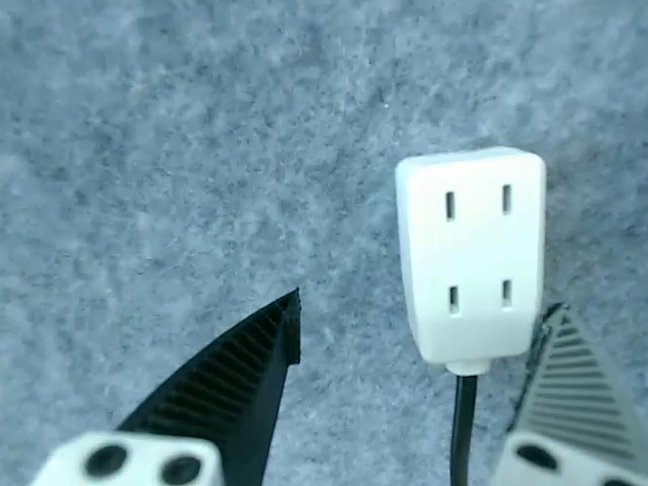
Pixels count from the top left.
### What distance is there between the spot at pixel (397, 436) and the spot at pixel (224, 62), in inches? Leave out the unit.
5.1

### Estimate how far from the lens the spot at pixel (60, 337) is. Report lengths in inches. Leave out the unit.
5.2

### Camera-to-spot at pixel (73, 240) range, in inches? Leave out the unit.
4.7

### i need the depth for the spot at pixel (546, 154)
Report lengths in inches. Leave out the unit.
4.4

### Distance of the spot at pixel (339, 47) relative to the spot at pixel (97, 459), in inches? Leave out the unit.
3.5

